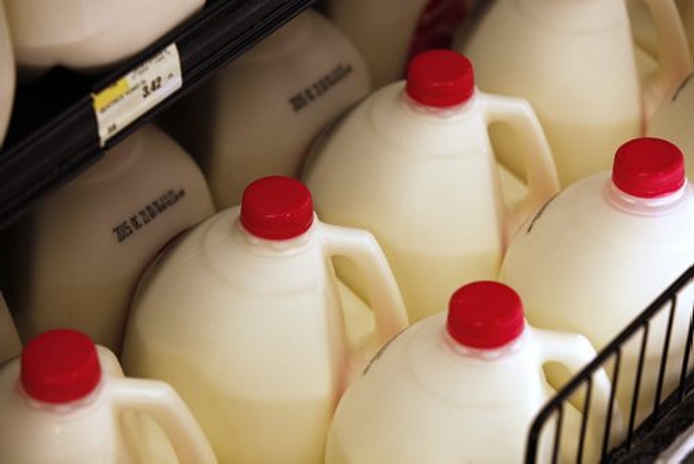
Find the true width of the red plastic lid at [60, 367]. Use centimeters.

approx. 3.9 centimeters

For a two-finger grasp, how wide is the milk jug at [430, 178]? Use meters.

approx. 0.155 meters

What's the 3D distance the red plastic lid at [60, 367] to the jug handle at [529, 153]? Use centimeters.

approx. 35.8 centimeters

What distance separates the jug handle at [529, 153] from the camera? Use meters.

approx. 1.291 meters

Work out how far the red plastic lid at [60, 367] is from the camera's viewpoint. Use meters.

approx. 1.061 meters

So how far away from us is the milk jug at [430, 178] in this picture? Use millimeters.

approx. 1232 millimeters

